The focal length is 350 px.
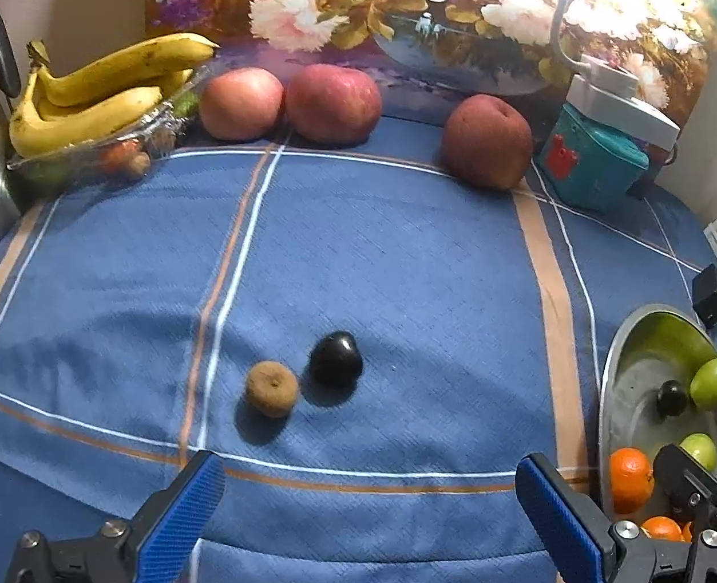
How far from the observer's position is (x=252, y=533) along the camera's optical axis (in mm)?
127

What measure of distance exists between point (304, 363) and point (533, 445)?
134 mm

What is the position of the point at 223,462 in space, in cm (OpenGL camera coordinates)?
(-6.5, -7.9, -14.3)

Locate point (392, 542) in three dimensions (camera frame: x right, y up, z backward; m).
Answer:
(0.016, -0.115, -0.132)

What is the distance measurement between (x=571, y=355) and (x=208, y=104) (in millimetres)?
327

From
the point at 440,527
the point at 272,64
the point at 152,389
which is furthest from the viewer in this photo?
the point at 272,64

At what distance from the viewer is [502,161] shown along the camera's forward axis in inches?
9.50

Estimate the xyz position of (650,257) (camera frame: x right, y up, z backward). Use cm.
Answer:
(30.5, 5.1, -27.7)

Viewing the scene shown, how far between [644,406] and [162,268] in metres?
0.350

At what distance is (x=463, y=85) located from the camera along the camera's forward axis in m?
0.289

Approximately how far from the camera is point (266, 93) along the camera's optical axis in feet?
0.814

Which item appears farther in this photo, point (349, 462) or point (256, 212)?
point (256, 212)

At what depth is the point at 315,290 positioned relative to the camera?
0.655ft

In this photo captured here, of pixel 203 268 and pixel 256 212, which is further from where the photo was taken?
pixel 256 212

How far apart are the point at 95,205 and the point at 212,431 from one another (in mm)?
217

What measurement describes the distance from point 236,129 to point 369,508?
284 mm

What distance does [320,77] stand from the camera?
0.794ft

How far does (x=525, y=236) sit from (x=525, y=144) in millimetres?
76

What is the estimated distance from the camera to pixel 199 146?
0.265 m

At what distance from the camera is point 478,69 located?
0.896 ft

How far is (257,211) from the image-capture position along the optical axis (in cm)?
22.9

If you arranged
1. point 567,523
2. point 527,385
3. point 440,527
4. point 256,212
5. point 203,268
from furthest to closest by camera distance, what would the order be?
point 256,212, point 203,268, point 527,385, point 440,527, point 567,523

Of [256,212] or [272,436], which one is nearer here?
[272,436]
